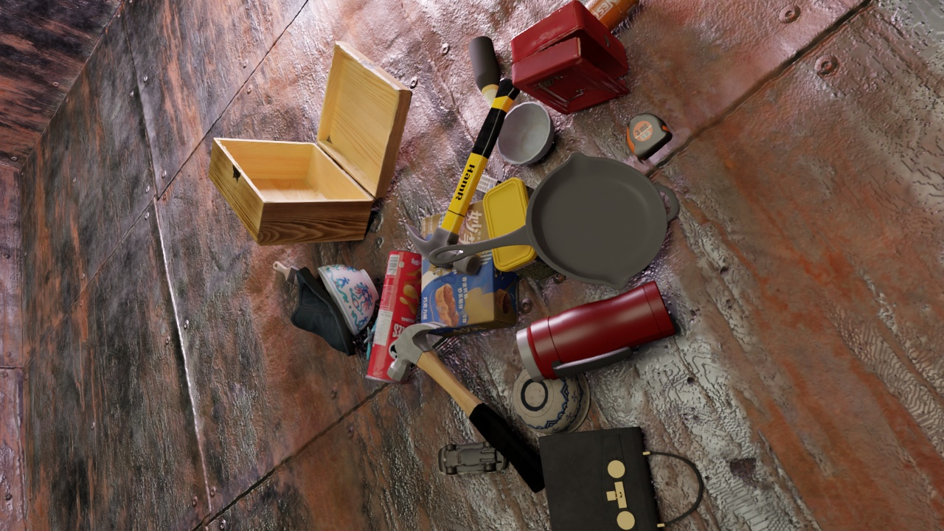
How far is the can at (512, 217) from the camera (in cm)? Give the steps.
Edge pixels: (510, 178), (540, 280)
True size parallel to the image plane ≈ 16.3 cm
Apparent size = √((540 - 510)² + (280 - 178)²) = 106 px
Focal length ≈ 680 px
Distance = focal length × true size / apparent size = 680 × 16.3 / 106 = 104.6 cm
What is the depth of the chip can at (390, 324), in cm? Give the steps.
Edge pixels: (411, 251), (382, 381)
True size parallel to the image plane ≈ 23.8 cm
Apparent size = √((411 - 382)² + (381 - 251)²) = 133 px
Distance = focal length × true size / apparent size = 680 × 23.8 / 133 = 121.7 cm
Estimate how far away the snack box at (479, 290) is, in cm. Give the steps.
Edge pixels: (473, 204), (472, 332)
True size parallel to the image plane ≈ 21.3 cm
Apparent size = √((473 - 472)² + (332 - 204)²) = 128 px
Distance = focal length × true size / apparent size = 680 × 21.3 / 128 = 113.2 cm
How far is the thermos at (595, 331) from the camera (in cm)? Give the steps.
Edge pixels: (522, 359), (668, 310)
True size parallel to the image plane ≈ 20.6 cm
Apparent size = √((668 - 522)² + (359 - 310)²) = 154 px
Distance = focal length × true size / apparent size = 680 × 20.6 / 154 = 91.0 cm
